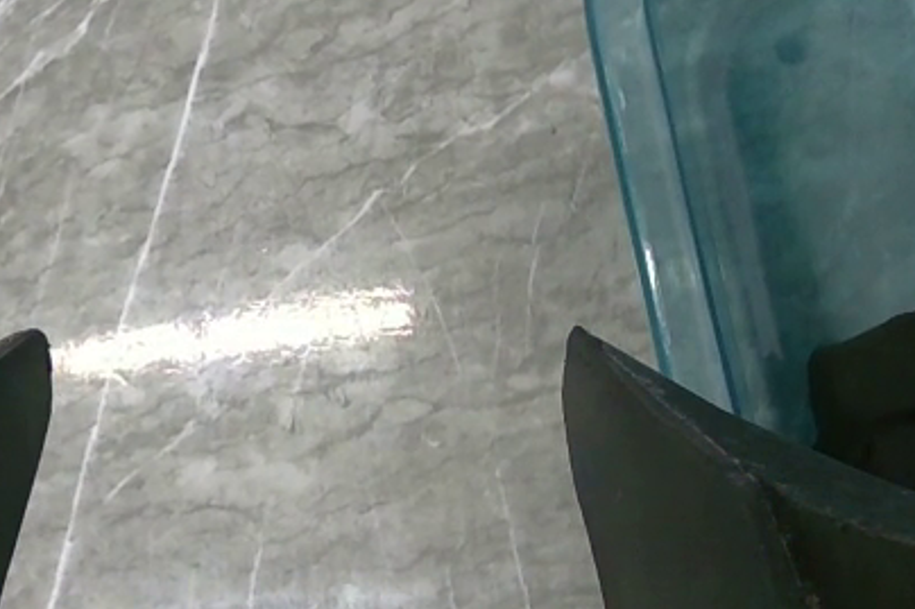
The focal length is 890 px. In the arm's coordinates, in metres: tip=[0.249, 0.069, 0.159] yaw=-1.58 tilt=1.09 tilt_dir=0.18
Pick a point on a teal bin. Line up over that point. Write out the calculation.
Teal bin: at (644, 48)
Spot straight below the gripper: (480, 386)
Error right in the picture ≈ 0.057 m
Error up in the picture ≈ 0.076 m
Picture right, in the arm's axes = (cos(yaw), sin(yaw)) = (cos(-1.58), sin(-1.58)) = (-0.009, -1.000)
Picture up, in the arm's axes = (-sin(yaw), cos(yaw)) = (1.000, -0.009)
Move = error right × picture right + error up × picture up = 0.057 × (-0.009, -1.000) + 0.076 × (1.000, -0.009) = (0.075, -0.058) m
Goal = tip + move = (0.249, 0.069) + (0.075, -0.058) = (0.324, 0.011) m
Distance to move = √(0.075² + (-0.058)²) = 0.095 m
Lined up before the move (within 0.02 m)? 0.095 ≥ 0.02, so no
